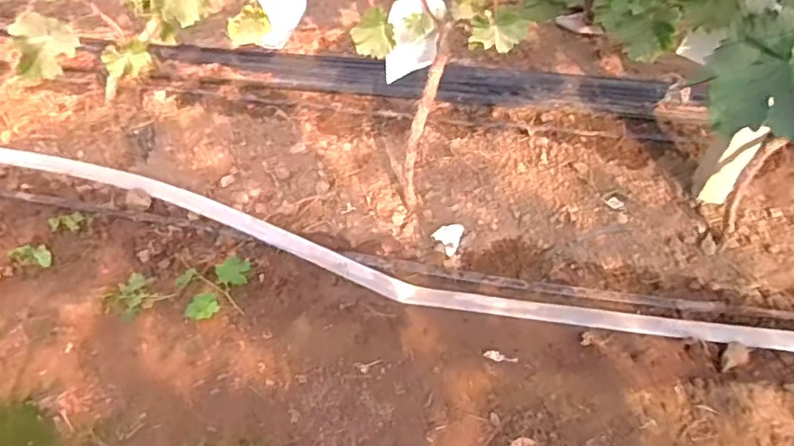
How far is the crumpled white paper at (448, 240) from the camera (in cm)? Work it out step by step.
Endpoints: (440, 247), (464, 226)
True span ≈ 10.0 cm
Span in the image = √((464 - 440)² + (247 - 226)²) = 32 px
Focal length ≈ 600 px
Depth = focal length × true span / span in the image = 600 × 10.0 / 32 = 187.5 cm
